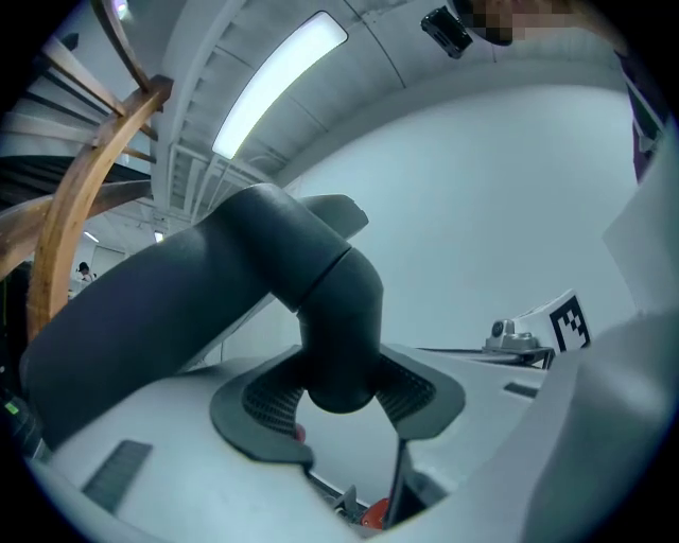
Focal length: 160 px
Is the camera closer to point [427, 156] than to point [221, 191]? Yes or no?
yes
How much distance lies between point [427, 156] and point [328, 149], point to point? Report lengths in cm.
82.5
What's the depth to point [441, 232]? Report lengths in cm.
52.3
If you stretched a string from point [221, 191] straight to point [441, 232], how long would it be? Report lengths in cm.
240.1
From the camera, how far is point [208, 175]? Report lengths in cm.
125.5
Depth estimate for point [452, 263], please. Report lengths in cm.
48.3
